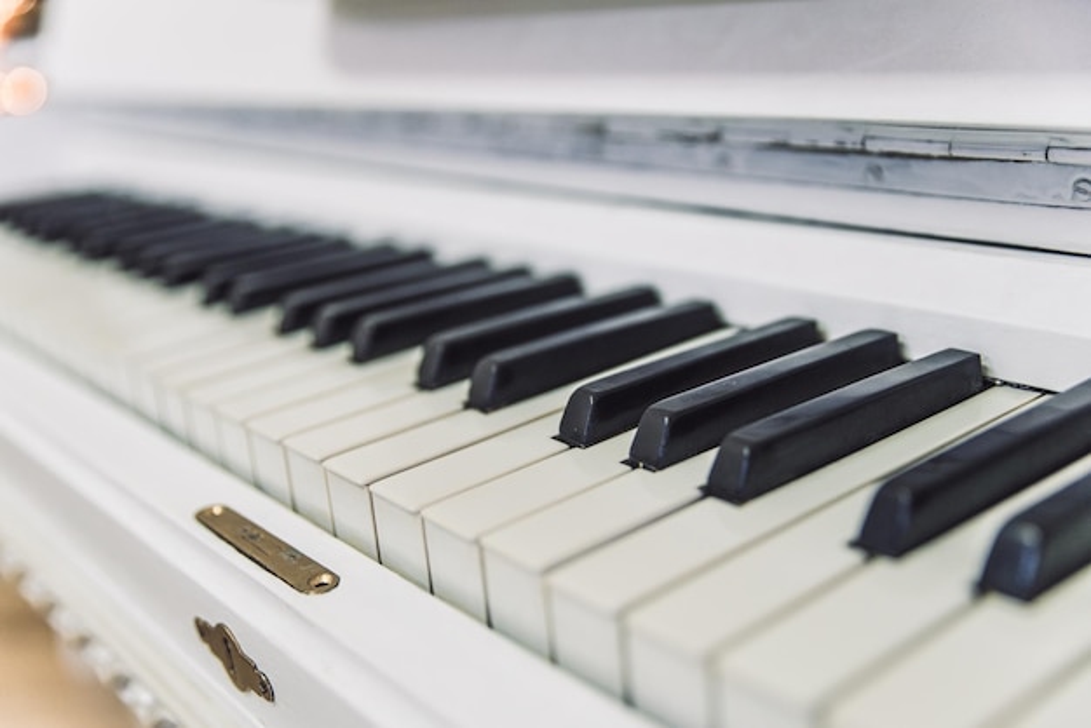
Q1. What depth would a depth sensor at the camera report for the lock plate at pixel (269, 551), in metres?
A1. 0.449m

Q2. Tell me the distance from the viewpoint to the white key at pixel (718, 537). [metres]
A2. 0.379m

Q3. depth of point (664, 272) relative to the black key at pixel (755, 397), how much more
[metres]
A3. 0.116m

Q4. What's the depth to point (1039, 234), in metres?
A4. 0.442m

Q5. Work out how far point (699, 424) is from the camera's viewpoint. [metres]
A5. 0.426m

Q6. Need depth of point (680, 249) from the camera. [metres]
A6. 0.550m

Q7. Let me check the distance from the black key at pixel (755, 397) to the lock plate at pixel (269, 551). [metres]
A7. 0.126m

